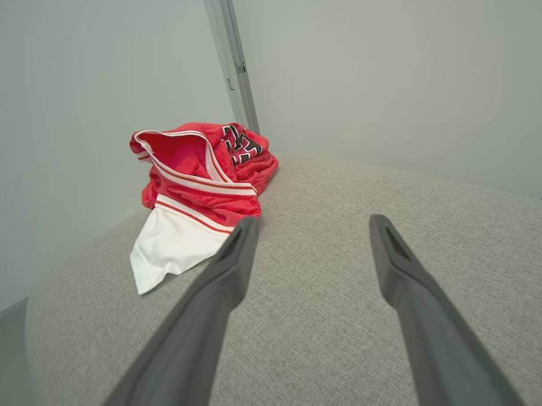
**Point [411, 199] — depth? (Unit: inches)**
13.1 in

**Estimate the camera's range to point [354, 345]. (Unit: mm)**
195 mm

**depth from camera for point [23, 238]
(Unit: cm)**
76.5 cm

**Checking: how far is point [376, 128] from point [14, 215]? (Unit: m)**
0.956 m

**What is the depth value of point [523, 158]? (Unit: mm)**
506 mm

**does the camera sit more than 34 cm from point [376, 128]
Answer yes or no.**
yes

